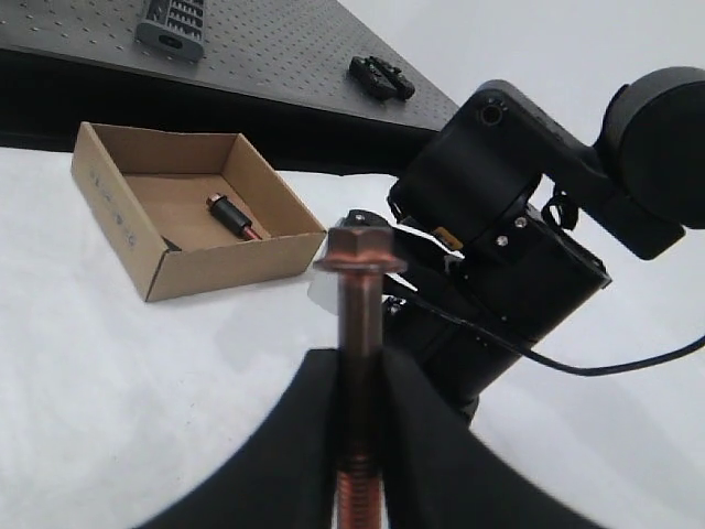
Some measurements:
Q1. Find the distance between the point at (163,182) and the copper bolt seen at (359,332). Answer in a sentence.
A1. It's about 42.5 centimeters.

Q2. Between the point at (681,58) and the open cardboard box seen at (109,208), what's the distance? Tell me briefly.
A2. About 72.2 centimeters, straight-line.

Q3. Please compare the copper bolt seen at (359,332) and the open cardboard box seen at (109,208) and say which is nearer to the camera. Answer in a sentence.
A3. The copper bolt is closest.

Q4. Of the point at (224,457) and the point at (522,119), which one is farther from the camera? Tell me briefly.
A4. The point at (224,457).

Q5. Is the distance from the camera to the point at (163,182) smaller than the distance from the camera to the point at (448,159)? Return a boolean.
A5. false

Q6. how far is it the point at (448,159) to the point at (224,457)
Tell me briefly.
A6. About 21.0 centimeters apart.

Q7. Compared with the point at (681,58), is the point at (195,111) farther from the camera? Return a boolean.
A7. false

